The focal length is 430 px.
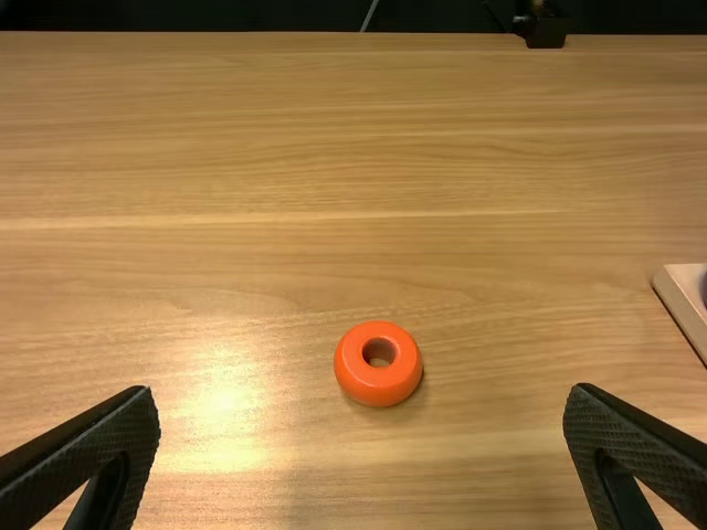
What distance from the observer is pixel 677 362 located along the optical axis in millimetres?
231

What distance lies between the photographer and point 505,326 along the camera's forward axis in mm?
245

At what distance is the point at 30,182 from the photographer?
32.0 cm

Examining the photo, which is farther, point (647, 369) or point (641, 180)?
point (641, 180)

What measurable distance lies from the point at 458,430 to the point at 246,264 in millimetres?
156

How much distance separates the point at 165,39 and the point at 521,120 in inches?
16.67

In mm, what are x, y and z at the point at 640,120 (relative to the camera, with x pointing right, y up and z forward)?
(273, 137, 413)

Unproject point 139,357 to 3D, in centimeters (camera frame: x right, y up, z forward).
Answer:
(-11.4, -4.9, 22.4)

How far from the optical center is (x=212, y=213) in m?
0.30

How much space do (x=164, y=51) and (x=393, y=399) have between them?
48.3 centimetres

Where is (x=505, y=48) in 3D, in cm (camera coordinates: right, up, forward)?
(18.2, 26.4, 52.7)

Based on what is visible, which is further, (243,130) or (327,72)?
(327,72)

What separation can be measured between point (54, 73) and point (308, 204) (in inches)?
13.58

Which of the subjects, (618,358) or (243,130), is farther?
(243,130)

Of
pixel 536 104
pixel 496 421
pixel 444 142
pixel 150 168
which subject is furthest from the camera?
pixel 536 104

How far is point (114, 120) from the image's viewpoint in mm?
384

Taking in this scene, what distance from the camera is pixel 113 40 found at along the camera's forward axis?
50.7 cm

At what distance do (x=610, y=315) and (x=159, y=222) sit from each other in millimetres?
293

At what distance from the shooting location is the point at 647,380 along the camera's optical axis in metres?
0.22

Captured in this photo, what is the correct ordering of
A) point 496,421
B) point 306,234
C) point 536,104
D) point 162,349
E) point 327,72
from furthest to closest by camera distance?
point 327,72 → point 536,104 → point 306,234 → point 162,349 → point 496,421

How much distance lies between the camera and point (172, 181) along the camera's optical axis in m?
0.33

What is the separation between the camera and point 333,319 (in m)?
0.24

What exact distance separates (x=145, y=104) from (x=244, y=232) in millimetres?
214
